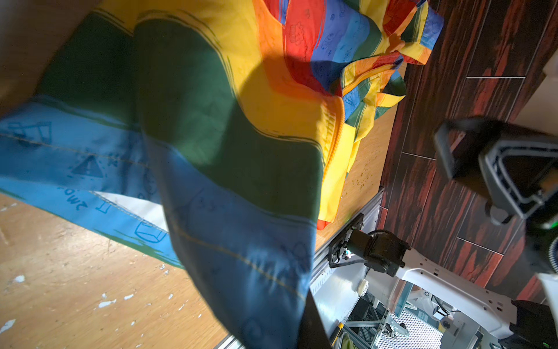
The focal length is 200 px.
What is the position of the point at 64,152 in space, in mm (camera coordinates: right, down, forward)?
(-124, -13, 108)

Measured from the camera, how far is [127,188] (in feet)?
0.437

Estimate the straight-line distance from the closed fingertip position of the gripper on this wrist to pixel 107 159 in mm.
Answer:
130

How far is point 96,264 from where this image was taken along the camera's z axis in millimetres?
151

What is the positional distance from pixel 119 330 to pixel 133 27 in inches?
8.94

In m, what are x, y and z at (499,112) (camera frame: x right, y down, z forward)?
(0.565, -0.164, 0.522)

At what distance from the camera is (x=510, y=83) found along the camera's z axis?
497 mm

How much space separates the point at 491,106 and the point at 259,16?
0.690 metres

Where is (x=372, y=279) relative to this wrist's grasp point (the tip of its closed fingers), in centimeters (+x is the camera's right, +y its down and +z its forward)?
(40.9, 40.7, 85.2)

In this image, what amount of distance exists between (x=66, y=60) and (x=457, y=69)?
784mm

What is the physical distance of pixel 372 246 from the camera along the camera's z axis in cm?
50.7

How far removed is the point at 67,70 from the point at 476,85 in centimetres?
79.2

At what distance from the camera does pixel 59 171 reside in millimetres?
112

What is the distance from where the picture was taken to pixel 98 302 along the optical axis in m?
0.158

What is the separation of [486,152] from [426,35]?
36.0cm

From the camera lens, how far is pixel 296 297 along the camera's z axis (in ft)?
0.233

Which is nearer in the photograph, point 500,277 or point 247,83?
point 247,83

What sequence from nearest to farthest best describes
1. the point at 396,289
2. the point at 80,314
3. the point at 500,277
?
the point at 80,314 → the point at 500,277 → the point at 396,289

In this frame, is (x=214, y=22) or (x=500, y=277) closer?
(x=214, y=22)

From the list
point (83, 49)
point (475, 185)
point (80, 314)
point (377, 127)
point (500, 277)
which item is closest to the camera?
point (83, 49)

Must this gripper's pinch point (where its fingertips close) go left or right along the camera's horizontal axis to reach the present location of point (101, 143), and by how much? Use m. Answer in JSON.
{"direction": "left", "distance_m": 0.110}

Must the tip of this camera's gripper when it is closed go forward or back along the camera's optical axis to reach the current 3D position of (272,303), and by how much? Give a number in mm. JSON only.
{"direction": "back", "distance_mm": 25}

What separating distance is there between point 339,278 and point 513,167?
0.586m

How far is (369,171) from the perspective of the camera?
599 mm

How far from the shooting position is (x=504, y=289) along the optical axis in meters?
0.614

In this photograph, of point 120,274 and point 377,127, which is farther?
point 377,127

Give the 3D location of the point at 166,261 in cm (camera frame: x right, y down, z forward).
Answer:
(-11.8, 7.5, 19.0)
